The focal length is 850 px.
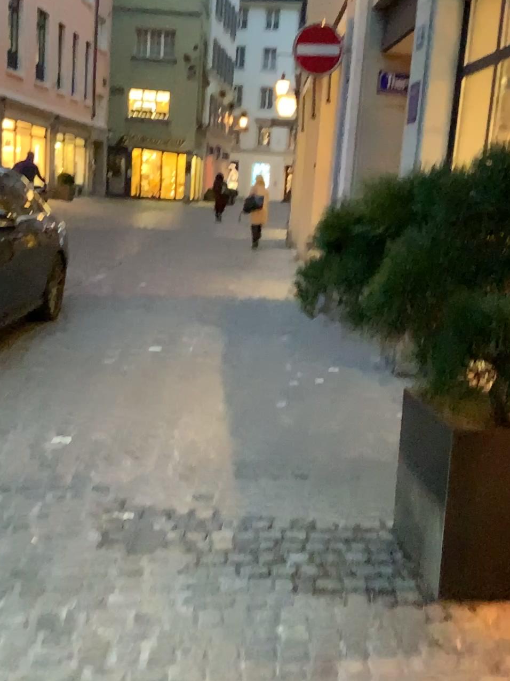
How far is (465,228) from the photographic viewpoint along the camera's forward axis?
2536 millimetres

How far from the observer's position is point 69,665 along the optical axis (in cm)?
236

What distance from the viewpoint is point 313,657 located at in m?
2.46

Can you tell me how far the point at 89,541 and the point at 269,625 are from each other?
0.89 m

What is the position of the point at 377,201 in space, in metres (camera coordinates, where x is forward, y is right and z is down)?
(2.89, 0.42, -0.48)

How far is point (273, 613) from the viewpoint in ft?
8.89

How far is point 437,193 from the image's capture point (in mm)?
2640

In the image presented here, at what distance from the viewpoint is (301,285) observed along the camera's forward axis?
2864mm

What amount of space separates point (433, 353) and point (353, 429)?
2515mm

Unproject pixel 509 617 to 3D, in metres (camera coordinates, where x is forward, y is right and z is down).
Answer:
(2.76, 0.84, 0.91)

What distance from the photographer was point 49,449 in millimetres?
4310

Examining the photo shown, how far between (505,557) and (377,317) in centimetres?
93

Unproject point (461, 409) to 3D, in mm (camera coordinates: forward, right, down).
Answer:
(2392, 587, 195)

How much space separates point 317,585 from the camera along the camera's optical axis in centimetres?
292

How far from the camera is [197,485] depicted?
3886mm
